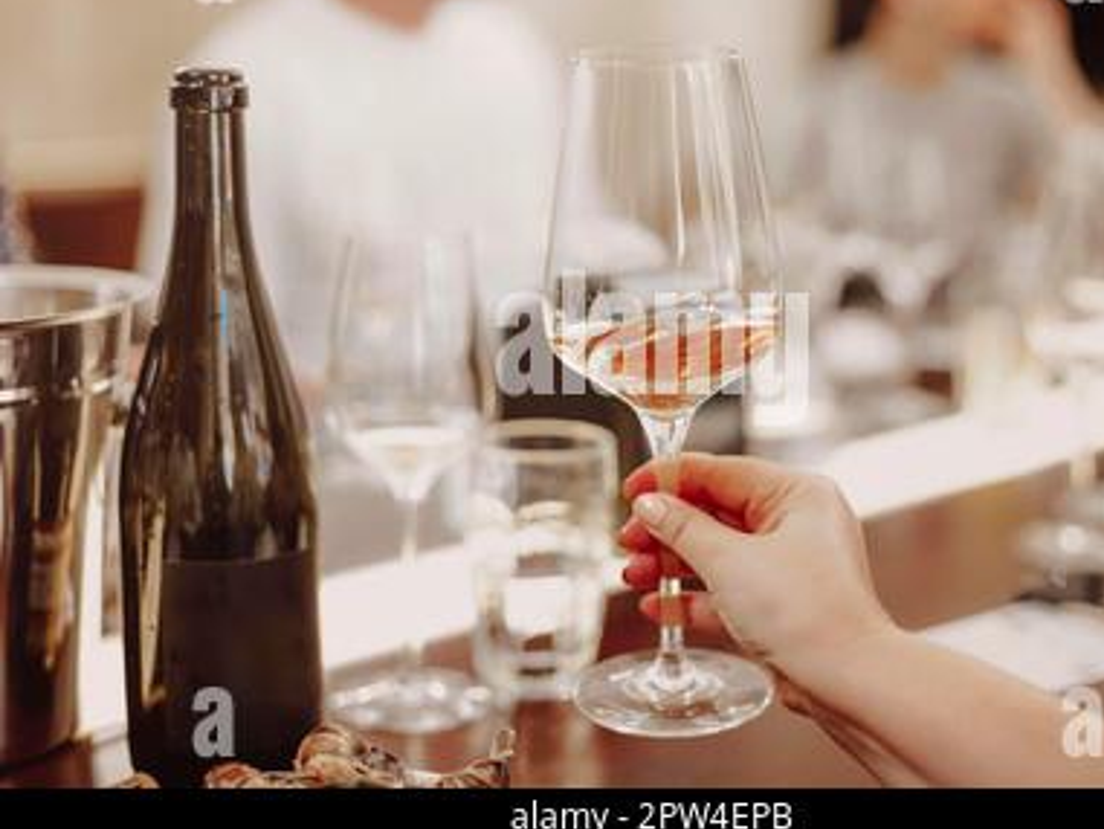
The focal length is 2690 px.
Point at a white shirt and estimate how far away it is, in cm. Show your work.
Pixel: (381, 143)
Edge pixels: (149, 198), (557, 102)
Size in pixels = sqrt((557 - 149)^2 + (198 - 102)^2) = 419 px
Real size: about 38.1 cm
Distance from the camera = focal length * real size / size in pixels = 2690 * 38.1 / 419 = 244.6 cm
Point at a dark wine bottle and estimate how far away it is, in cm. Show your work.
Pixel: (218, 482)
Edge pixels: (207, 71), (218, 760)
Size in pixels = sqrt((218 - 207)^2 + (760 - 71)^2) = 689 px
Real size: about 27.6 cm
Distance from the camera = focal length * real size / size in pixels = 2690 * 27.6 / 689 = 107.8 cm
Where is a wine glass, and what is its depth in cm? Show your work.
Pixel: (662, 314)
Edge pixels: (656, 47), (673, 731)
Size in pixels = sqrt((673 - 656)^2 + (731 - 47)^2) = 684 px
Real size: about 26.0 cm
Distance from the camera = focal length * real size / size in pixels = 2690 * 26.0 / 684 = 102.3 cm
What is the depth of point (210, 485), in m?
1.080
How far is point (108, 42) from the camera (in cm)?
326.7
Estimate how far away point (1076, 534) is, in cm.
141.4
